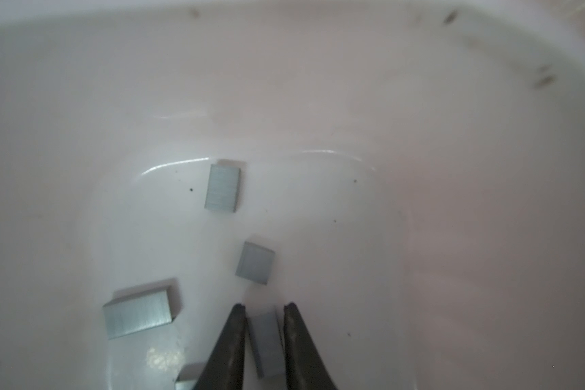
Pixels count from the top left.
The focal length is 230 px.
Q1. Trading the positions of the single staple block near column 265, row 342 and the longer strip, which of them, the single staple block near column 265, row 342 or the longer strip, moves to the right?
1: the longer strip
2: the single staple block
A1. 1

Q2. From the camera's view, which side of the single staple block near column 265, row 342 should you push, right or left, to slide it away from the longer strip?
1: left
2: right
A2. 1

